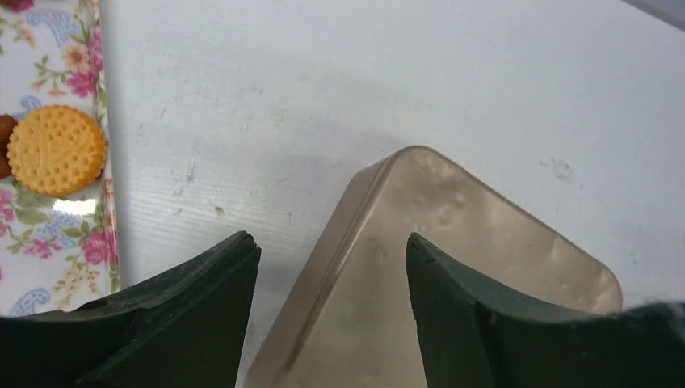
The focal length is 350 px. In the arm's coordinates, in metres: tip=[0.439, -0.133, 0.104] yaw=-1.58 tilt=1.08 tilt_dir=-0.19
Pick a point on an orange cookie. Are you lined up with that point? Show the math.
Orange cookie: pixel (58, 141)
Where the gripper would land if lowered straight down: (290, 244)
Offset right in the picture ≈ -0.128 m
Offset up in the picture ≈ 0.050 m
Picture right, in the arm's axes = (cos(yaw), sin(yaw)) = (cos(-1.58), sin(-1.58)) = (-0.009, -1.000)
Picture up, in the arm's axes = (-sin(yaw), cos(yaw)) = (1.000, -0.009)
Move = offset right · picture right + offset up · picture up = -0.128 · (-0.009, -1.000) + 0.050 · (1.000, -0.009) = (0.051, 0.128) m
Goal = tip + move = (0.439, -0.133) + (0.051, 0.128) = (0.490, -0.005) m
Distance to move = √(0.051² + 0.128²) = 0.138 m
Lined up (within 0.02 m)? 0.138 ≥ 0.02, so no
